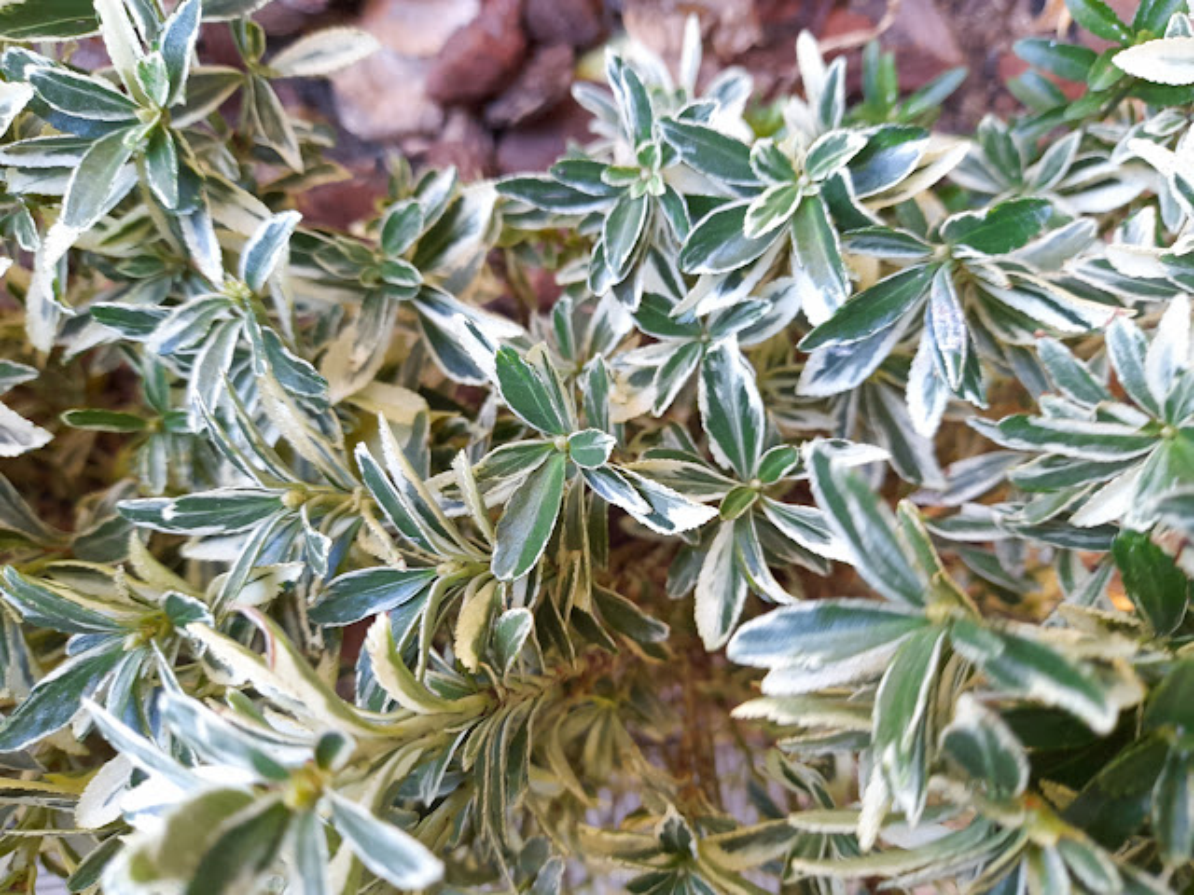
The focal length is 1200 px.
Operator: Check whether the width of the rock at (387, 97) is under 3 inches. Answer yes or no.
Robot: Yes.
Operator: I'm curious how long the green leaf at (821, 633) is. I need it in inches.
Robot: 1.1
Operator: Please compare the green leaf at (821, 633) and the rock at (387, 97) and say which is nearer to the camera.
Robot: green leaf
